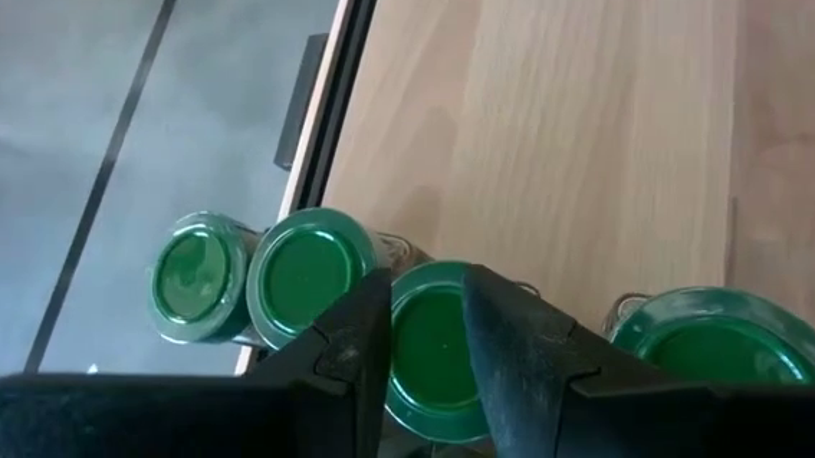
How much should the claw move across and up or down to aim at the green-lidded spice jar @ <713, 333> in mm? Answer: right: 58 and down: 2
